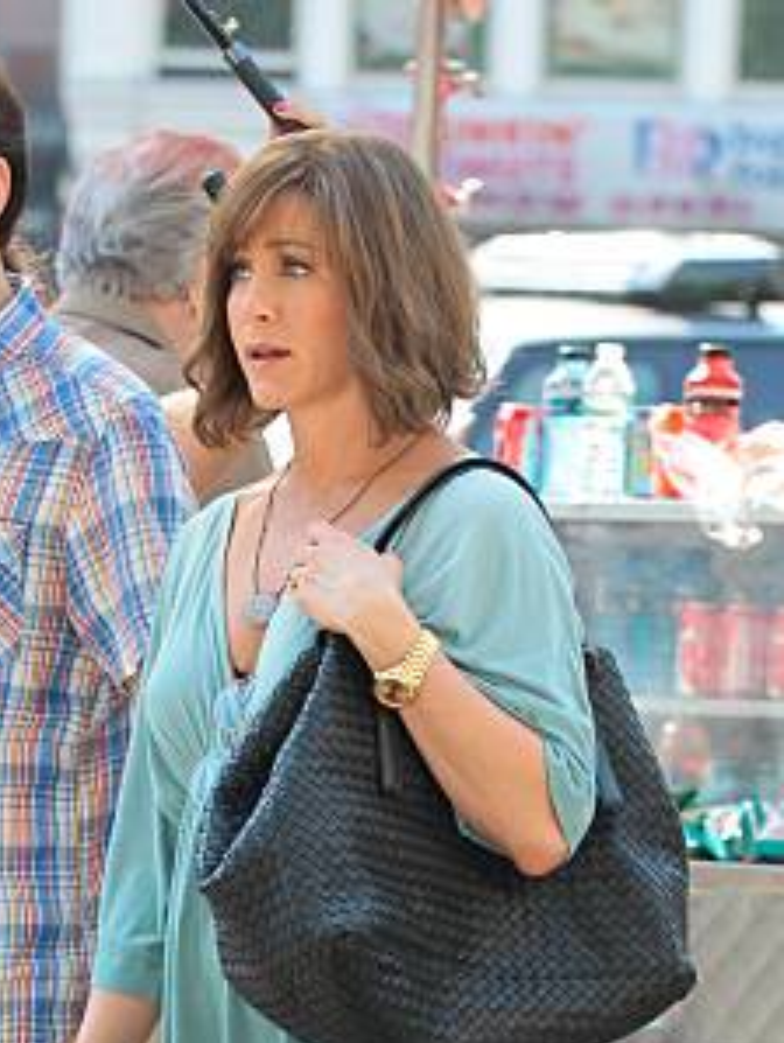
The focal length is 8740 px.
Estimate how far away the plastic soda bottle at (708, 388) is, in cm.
1398.0
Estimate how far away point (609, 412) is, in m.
14.075
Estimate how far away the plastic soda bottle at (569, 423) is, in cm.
1418.4
